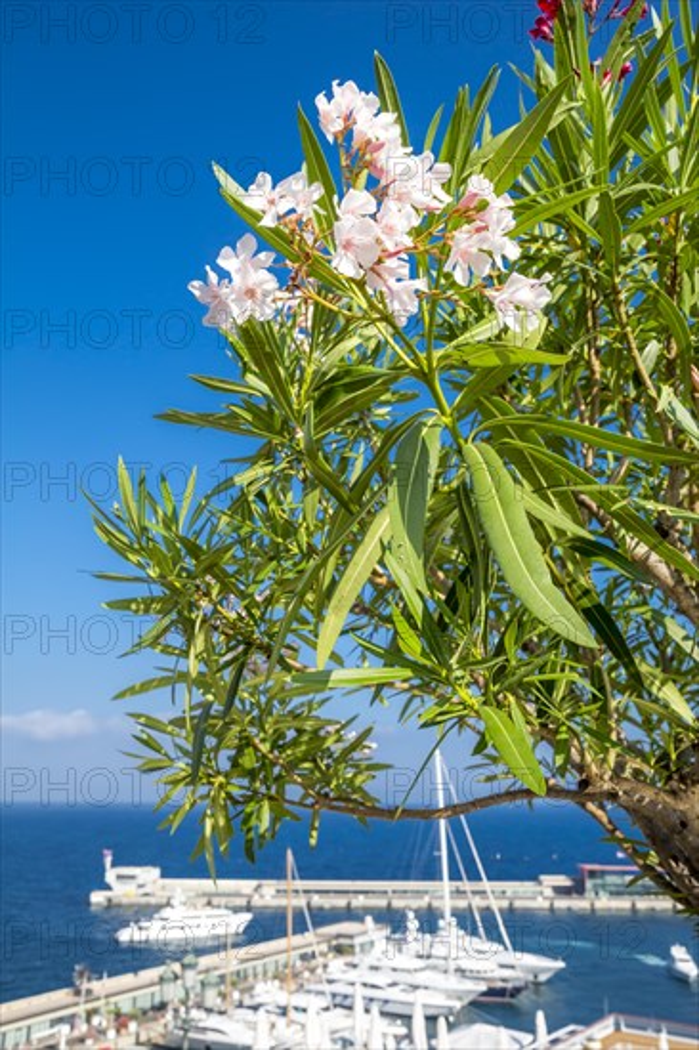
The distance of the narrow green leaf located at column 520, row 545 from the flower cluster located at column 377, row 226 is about 22 cm.
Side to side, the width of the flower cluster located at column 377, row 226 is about 18 cm.
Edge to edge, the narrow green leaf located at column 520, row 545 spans 3 cm.
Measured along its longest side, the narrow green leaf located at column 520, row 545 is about 15 cm.
